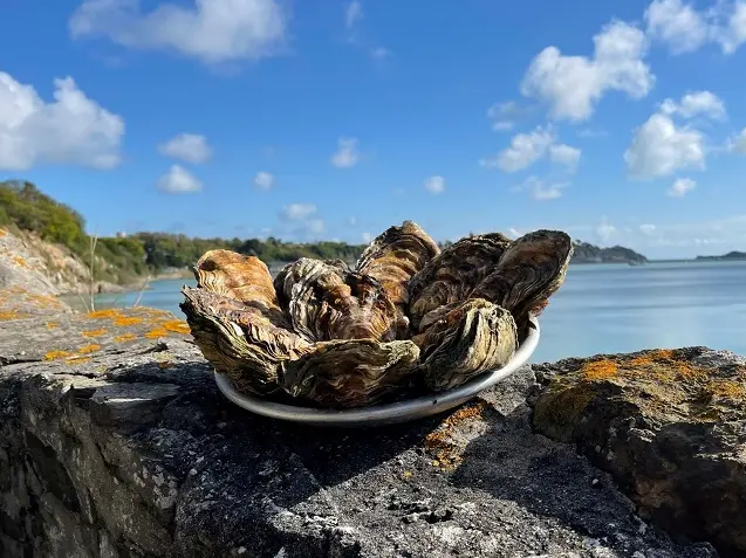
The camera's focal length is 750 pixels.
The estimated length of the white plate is 21.6 cm.
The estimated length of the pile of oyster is 29.2 cm.
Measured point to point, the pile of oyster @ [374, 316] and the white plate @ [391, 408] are 9.2 cm apart.
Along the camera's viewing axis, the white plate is 53.5 cm out.
